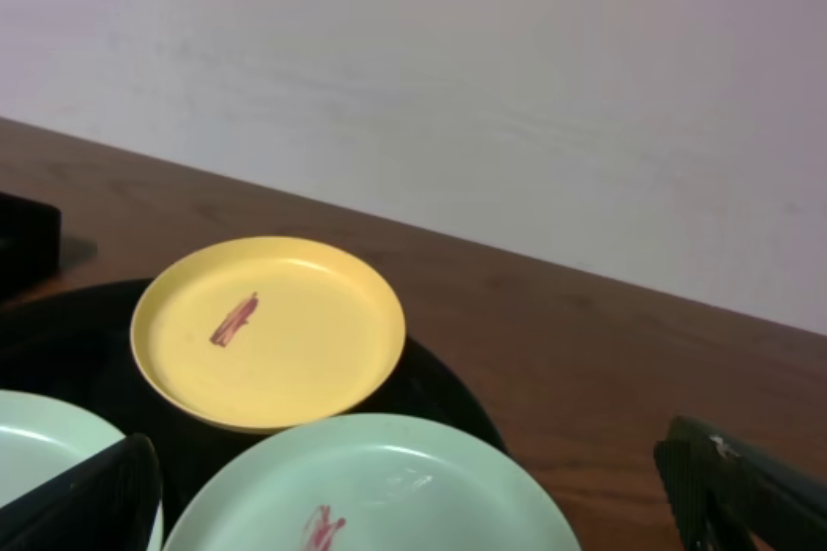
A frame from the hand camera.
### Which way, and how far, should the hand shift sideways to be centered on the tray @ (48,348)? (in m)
left by 0.221 m

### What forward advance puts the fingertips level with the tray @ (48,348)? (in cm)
20.1 cm

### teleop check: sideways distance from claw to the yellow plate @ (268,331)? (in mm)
left by 90 mm

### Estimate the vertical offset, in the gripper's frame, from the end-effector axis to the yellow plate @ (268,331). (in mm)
down by 109 mm

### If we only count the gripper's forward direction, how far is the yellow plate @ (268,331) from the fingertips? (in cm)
23.8 cm

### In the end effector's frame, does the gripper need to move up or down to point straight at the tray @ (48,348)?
down

